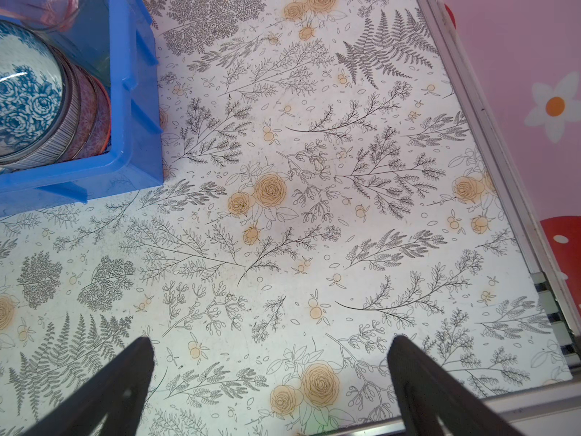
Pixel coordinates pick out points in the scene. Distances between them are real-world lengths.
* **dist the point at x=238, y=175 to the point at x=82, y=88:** 16.8 cm
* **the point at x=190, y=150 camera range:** 30.5 cm
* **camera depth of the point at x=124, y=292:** 27.7 cm
